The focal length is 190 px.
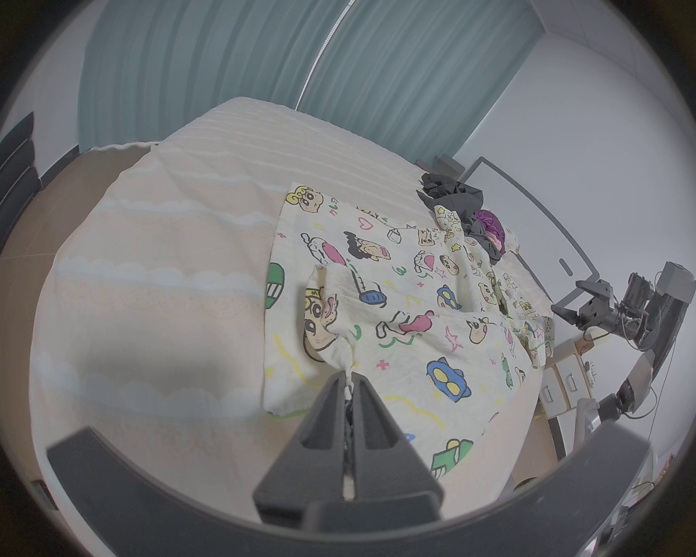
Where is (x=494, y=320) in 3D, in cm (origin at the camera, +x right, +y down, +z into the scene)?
(17.4, 4.9, 18.6)

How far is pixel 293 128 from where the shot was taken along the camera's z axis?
46.8 cm

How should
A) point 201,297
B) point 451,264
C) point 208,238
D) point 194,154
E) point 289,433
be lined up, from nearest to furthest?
point 289,433 → point 201,297 → point 208,238 → point 194,154 → point 451,264

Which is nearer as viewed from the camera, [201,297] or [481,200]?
[201,297]

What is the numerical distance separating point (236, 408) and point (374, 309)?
9.5 cm

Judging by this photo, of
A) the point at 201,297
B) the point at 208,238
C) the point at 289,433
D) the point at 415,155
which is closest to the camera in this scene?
the point at 289,433

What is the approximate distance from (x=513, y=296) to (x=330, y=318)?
552 mm

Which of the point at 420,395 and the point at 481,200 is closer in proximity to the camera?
the point at 420,395

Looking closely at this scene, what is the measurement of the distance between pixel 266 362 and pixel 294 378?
0.059 feet

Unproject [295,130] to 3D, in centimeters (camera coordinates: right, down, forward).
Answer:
(-15.6, -44.4, 46.3)

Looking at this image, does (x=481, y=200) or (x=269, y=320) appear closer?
(x=269, y=320)

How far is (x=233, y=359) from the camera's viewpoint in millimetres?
89

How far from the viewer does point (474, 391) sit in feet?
0.398

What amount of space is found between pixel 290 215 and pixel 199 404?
175 millimetres

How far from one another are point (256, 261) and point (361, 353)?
0.337 ft

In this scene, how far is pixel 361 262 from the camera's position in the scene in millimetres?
195

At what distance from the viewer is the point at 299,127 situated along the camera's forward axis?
51.1 cm

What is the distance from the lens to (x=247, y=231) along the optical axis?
0.151 meters

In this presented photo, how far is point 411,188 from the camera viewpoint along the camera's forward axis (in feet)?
1.888

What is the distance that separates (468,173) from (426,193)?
1.421 m

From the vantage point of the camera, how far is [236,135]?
0.936 ft

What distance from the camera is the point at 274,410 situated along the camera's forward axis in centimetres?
8.1

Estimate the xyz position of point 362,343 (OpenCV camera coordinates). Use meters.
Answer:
(0.009, 0.039, 0.111)
